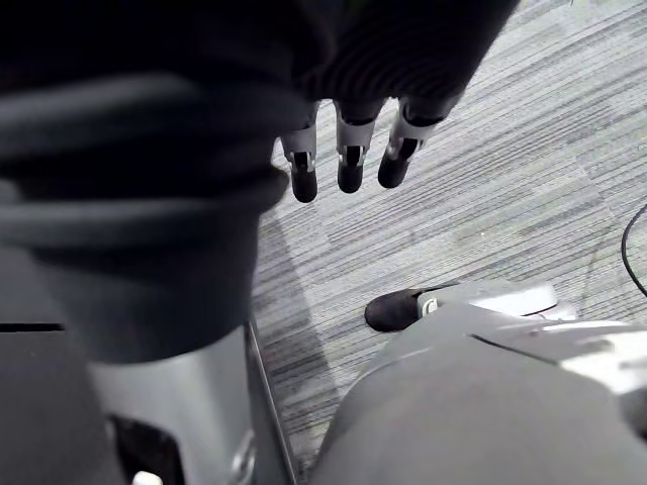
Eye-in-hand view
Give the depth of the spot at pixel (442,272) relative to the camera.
22.6 inches.
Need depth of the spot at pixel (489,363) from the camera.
4.8 inches.
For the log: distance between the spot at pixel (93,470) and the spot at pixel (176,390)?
6.9 inches.
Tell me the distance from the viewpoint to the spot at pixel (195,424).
2.7 inches.
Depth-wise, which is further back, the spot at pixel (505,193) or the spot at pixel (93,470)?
The spot at pixel (505,193).
